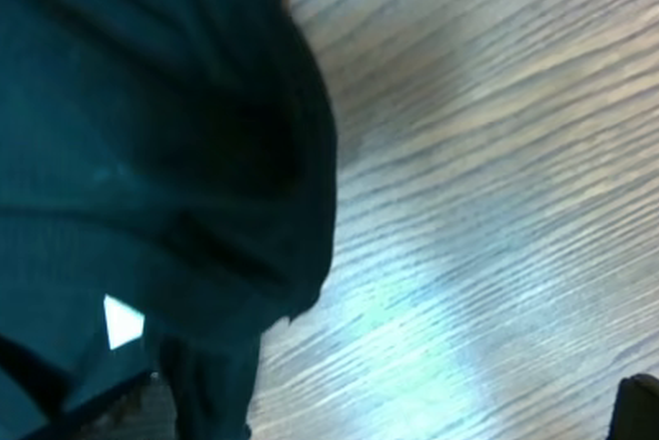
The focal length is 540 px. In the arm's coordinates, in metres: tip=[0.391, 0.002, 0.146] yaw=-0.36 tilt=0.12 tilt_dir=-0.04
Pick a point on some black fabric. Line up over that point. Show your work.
Black fabric: pixel (102, 126)
Where the gripper would land: (354, 153)
Offset right in the image: about -0.100 m
Offset up in the image: about 0.017 m
Image right, in the arm's axes = (cos(yaw), sin(yaw)) = (cos(-0.36), sin(-0.36)) = (0.936, -0.352)
Image up, in the arm's axes = (-sin(yaw), cos(yaw)) = (0.352, 0.936)
Move = offset right * image right + offset up * image up = -0.100 * (0.936, -0.352) + 0.017 * (0.352, 0.936) = (-0.088, 0.051) m
New position = tip + move = (0.391, 0.002) + (-0.088, 0.051) = (0.303, 0.053) m
Length of the move = sqrt((-0.088)^2 + 0.051^2) = 0.102 m
Already lined up (within 0.02 m)? 0.102 >= 0.02, so no
